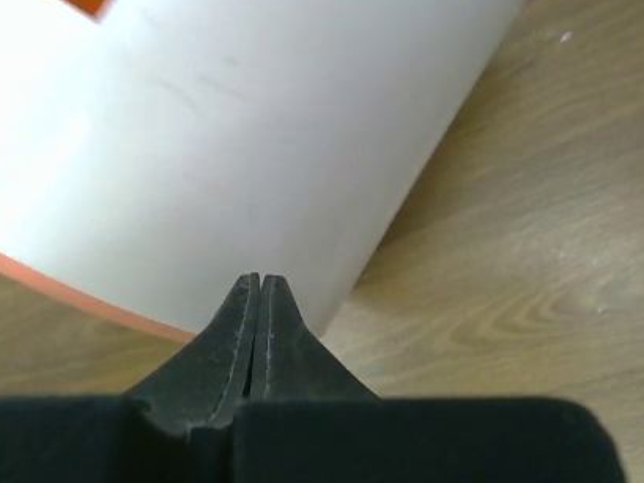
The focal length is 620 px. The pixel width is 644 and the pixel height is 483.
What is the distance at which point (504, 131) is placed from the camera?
329 millimetres

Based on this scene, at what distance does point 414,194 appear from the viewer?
0.34 m

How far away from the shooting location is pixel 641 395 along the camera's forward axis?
11.89 inches

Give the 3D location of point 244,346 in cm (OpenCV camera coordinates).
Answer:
(-1.3, 1.7, 10.0)

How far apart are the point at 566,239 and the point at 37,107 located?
26.4cm

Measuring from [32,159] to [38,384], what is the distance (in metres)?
0.33

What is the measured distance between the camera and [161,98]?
138mm

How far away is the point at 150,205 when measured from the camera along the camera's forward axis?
0.14 m

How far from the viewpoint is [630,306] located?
0.30m

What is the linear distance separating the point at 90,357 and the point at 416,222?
0.23m

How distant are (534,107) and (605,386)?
143 millimetres

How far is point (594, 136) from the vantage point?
0.32 m

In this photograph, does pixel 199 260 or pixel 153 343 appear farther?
pixel 153 343

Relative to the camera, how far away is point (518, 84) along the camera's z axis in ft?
1.08

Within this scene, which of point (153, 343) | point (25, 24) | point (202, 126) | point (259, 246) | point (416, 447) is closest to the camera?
point (416, 447)

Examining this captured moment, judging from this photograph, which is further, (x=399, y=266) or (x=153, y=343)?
(x=153, y=343)

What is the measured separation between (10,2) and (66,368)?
0.33m

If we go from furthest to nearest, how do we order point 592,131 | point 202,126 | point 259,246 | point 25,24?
point 592,131, point 259,246, point 202,126, point 25,24

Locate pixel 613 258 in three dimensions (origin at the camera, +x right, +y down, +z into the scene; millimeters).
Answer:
(142, 8, 309)

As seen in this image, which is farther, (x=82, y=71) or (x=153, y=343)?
(x=153, y=343)

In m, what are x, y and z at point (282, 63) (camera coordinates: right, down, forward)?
(-0.010, -0.044, 0.150)

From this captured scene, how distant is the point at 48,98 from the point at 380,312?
0.24m

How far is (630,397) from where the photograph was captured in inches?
11.94
